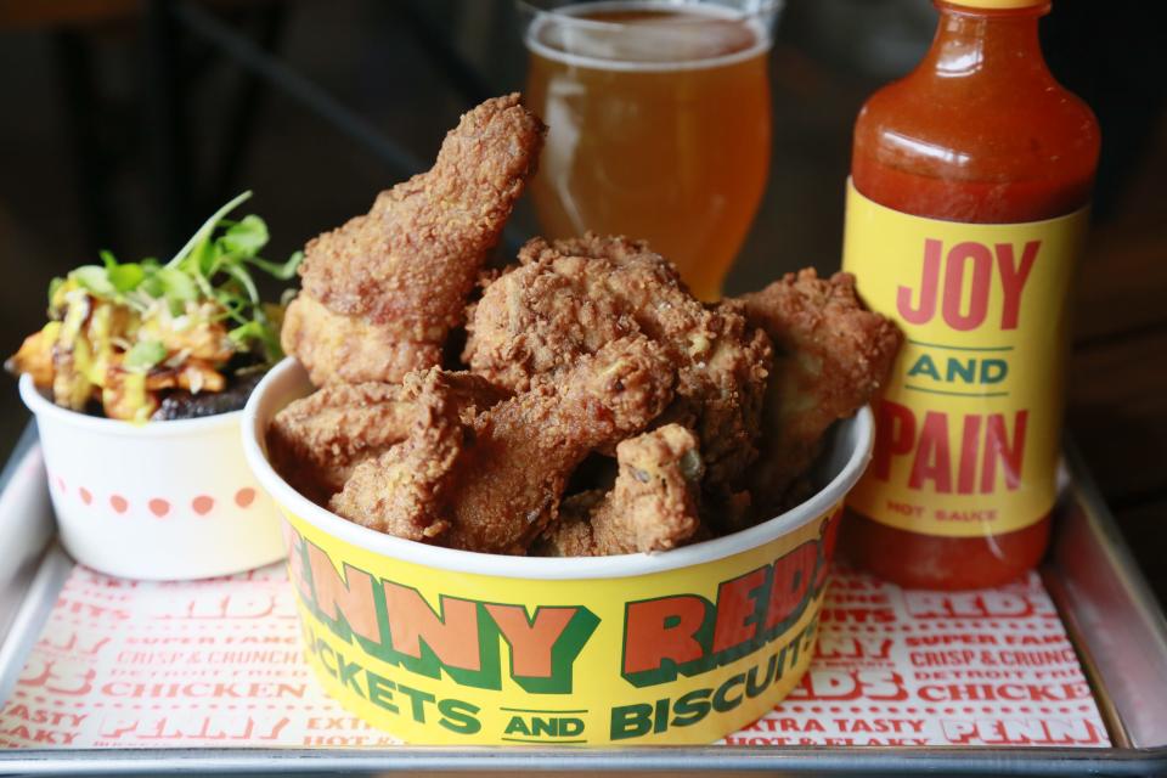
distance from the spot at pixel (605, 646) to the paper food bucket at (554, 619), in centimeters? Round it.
Straight line: 2 cm.

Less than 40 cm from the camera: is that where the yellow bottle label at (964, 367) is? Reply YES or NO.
NO.

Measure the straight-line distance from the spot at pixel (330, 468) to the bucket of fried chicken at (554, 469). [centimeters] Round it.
roughly 7 cm

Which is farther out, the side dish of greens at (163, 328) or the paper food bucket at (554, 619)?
The side dish of greens is deeper.

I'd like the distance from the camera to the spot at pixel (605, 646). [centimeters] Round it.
About 53 cm.

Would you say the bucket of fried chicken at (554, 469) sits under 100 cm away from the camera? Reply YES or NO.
YES.

